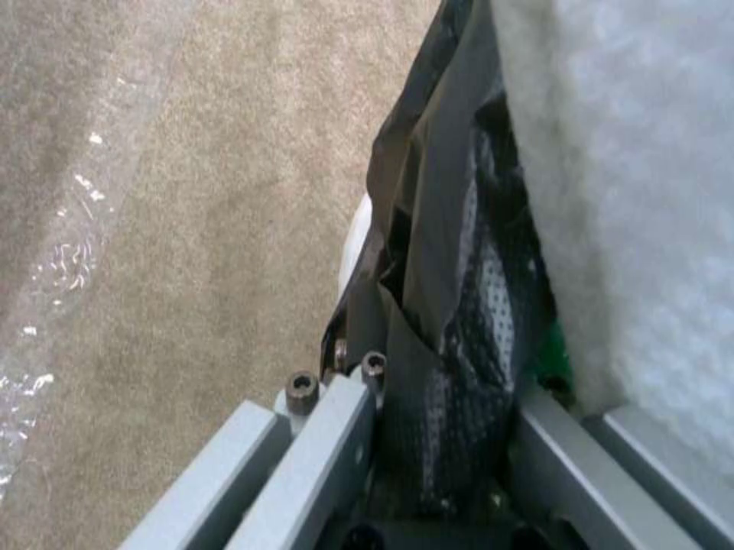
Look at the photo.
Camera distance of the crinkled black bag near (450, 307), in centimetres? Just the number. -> 7.3
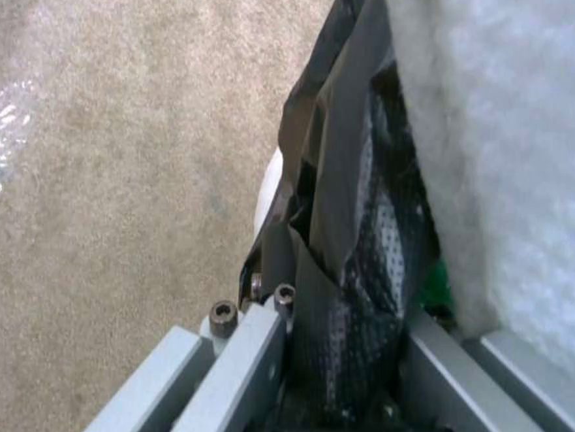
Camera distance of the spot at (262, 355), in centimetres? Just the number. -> 7.2
